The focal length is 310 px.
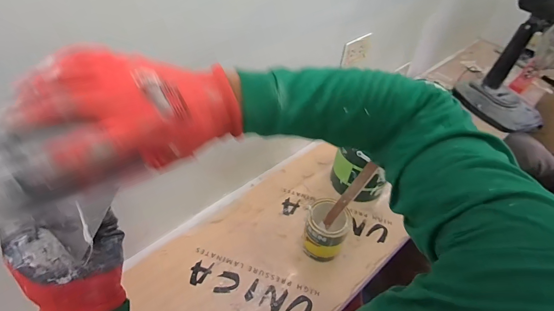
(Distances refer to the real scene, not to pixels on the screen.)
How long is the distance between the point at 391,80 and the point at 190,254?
2.166 feet

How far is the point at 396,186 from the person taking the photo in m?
0.33

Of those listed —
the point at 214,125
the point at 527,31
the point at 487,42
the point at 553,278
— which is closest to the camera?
the point at 553,278

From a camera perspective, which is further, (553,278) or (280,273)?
(280,273)

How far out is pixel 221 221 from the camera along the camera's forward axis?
2.824ft

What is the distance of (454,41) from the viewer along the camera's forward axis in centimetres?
178.0

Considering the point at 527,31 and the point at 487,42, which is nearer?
the point at 527,31

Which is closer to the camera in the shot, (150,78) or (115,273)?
(150,78)

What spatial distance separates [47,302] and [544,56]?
5.450 feet

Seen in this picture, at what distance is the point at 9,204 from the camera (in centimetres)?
16.3

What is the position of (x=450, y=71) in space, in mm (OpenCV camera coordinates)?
(859, -415, 1543)

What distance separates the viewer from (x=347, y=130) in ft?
1.13

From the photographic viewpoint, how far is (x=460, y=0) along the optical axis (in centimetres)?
153.1

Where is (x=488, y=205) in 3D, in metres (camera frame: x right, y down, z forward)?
(0.158, 0.037, 0.233)

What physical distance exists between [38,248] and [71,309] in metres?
0.07

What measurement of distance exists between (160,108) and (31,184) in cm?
8.8

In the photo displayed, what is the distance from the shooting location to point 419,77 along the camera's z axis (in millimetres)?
1420

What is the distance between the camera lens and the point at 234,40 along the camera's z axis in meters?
0.85

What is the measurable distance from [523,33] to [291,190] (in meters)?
1.07

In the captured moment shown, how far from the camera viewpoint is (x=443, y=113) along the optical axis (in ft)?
1.07

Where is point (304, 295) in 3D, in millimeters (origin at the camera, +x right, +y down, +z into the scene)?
(66, 330, 736)

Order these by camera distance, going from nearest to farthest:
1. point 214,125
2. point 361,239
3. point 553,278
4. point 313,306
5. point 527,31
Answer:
point 553,278, point 214,125, point 313,306, point 361,239, point 527,31

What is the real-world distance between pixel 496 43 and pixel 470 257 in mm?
1950
